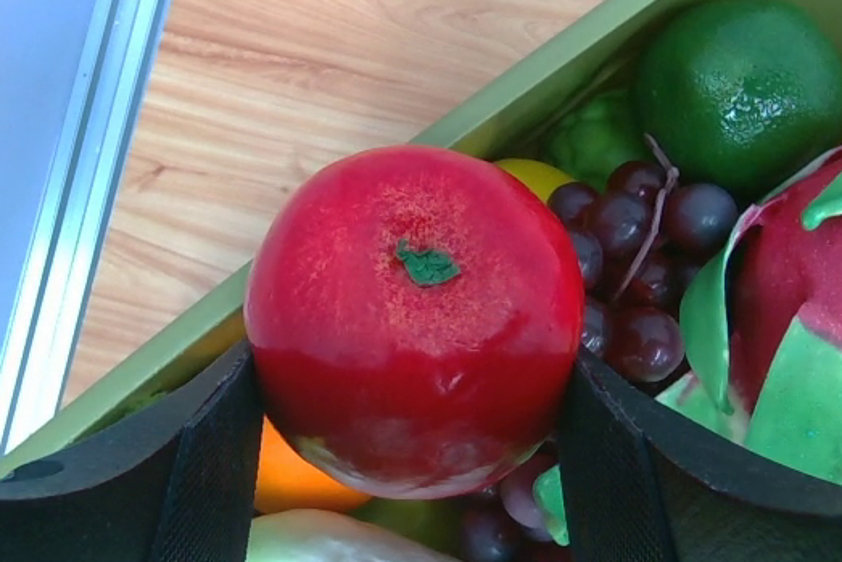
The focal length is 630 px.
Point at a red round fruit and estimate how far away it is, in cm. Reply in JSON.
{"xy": [414, 305], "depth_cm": 10.8}
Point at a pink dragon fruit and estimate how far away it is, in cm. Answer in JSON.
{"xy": [807, 372], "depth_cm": 14.5}
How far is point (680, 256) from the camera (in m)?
0.183
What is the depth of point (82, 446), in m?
0.083
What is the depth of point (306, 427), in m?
0.117
